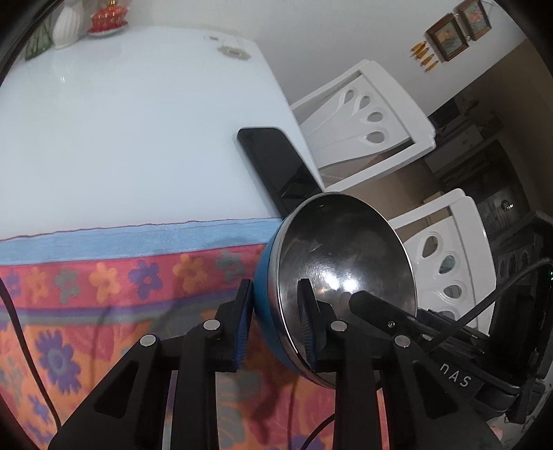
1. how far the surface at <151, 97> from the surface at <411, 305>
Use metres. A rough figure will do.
Roughly 0.38m
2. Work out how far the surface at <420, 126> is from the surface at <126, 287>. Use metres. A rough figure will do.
Roughly 0.57m
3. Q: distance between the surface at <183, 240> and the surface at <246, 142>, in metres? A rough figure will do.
Roughly 0.15m
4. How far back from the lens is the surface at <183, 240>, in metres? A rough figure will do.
Roughly 0.17m
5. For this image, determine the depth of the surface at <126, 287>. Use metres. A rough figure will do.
Roughly 0.13m
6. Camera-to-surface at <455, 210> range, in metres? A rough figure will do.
Roughly 0.34m
